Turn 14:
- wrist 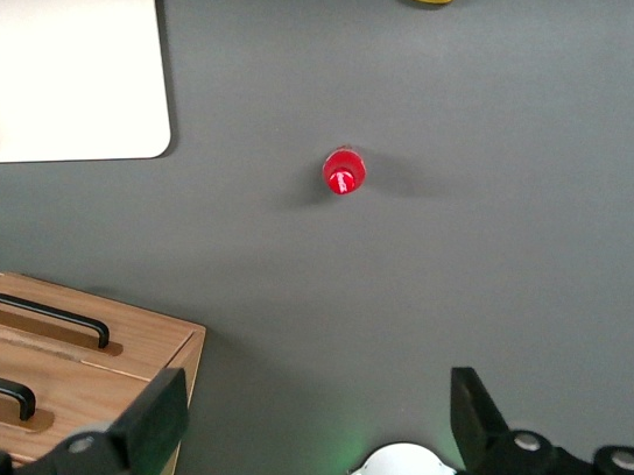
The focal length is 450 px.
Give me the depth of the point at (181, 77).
~629 mm
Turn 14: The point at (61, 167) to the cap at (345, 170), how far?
~462 mm
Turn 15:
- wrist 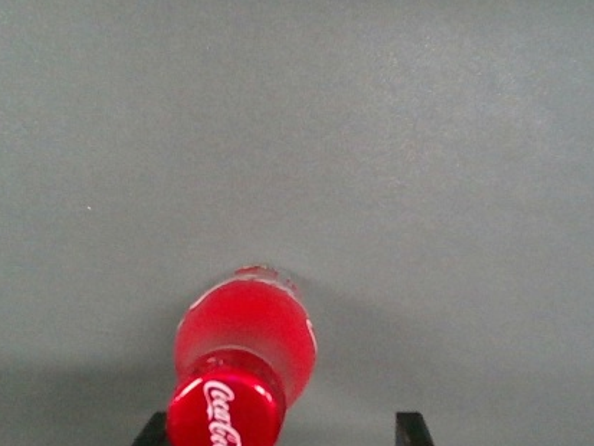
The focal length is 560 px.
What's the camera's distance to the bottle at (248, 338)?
~155 mm
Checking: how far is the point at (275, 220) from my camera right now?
~308 mm
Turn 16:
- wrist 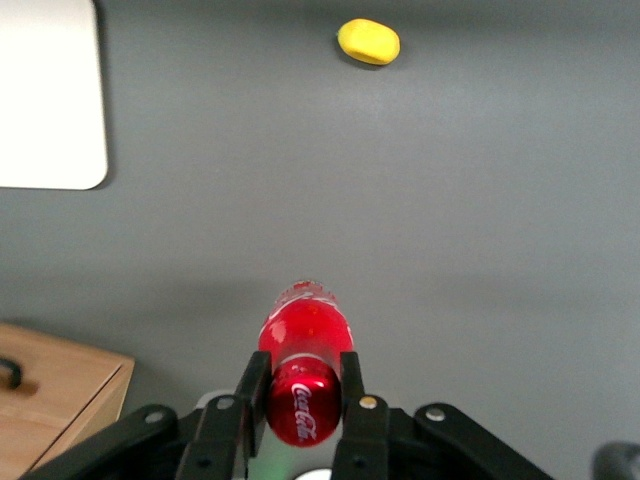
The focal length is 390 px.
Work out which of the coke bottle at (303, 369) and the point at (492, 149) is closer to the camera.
The coke bottle at (303, 369)
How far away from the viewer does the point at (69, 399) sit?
~485 mm
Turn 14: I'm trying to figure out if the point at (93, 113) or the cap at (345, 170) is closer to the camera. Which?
The cap at (345, 170)
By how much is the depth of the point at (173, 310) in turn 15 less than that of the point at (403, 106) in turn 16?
256 mm
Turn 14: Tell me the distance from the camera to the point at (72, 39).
~629 mm
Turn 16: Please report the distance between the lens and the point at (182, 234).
~576 mm
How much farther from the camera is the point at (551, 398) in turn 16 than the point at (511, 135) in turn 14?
92 mm
